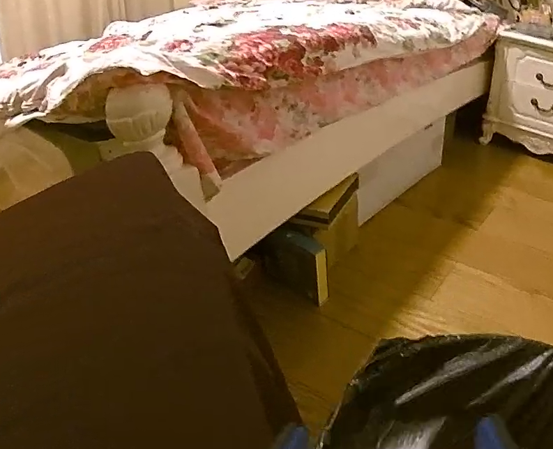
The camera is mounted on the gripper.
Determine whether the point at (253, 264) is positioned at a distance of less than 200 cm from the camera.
Yes.
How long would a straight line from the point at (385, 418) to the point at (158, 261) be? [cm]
Roughly 20.8 cm in a straight line.
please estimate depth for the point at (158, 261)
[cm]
Somewhere near 24.8 cm.
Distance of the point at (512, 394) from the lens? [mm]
The point at (512, 394) sits about 287 mm away.
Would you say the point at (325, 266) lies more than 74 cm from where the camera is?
Yes.
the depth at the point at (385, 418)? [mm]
I'd estimate 300 mm.
